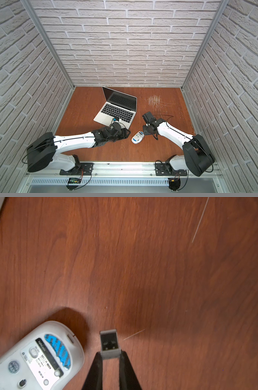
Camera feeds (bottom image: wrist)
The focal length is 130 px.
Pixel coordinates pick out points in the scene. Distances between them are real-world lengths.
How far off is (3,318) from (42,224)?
0.336 ft

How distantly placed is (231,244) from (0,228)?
0.225 metres

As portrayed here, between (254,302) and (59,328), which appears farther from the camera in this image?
(254,302)

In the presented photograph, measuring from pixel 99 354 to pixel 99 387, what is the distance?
0.70 inches

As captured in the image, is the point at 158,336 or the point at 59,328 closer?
the point at 59,328

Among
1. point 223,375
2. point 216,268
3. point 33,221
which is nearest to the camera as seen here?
point 33,221

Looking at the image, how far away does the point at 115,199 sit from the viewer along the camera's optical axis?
114 millimetres

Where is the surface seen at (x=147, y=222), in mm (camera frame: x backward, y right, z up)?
(-120, 16, 63)

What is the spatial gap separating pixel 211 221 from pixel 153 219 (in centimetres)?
5.3

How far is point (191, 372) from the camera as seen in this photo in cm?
15.1

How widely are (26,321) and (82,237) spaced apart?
104 mm

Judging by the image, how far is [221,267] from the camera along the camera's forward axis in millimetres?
134

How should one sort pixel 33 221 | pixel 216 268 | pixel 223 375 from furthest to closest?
1. pixel 223 375
2. pixel 216 268
3. pixel 33 221

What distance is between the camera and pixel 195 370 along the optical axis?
15.1cm

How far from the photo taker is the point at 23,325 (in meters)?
0.125

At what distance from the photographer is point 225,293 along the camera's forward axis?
13.9cm

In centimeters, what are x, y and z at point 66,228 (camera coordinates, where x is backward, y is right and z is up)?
(-11.3, -6.1, 6.0)

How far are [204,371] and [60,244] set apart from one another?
7.72 inches

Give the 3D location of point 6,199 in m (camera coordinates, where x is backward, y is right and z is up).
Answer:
(-0.103, -0.119, 0.085)

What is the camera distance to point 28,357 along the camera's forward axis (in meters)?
0.103

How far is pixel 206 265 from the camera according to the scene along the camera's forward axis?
0.132 m

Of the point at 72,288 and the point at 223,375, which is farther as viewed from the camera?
the point at 223,375

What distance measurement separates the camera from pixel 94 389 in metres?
0.067
